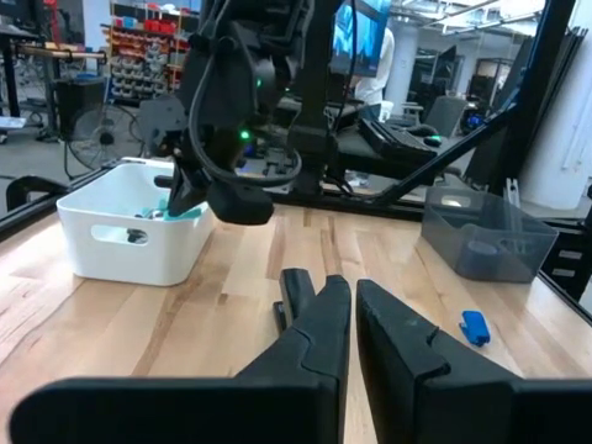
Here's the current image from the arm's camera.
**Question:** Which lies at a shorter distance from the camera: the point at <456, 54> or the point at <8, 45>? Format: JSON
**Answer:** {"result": "point at <8, 45>"}

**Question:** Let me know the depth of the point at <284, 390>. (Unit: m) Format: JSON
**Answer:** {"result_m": 0.035}

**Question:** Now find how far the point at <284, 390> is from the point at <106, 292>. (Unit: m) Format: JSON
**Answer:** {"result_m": 0.435}

